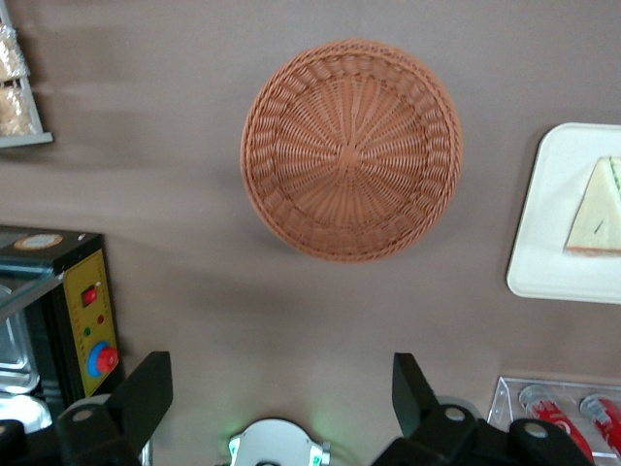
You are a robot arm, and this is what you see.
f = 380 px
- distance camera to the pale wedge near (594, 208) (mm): 550
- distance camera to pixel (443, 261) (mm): 598
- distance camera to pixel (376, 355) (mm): 668
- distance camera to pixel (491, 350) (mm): 647
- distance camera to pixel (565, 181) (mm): 539
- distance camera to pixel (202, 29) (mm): 508
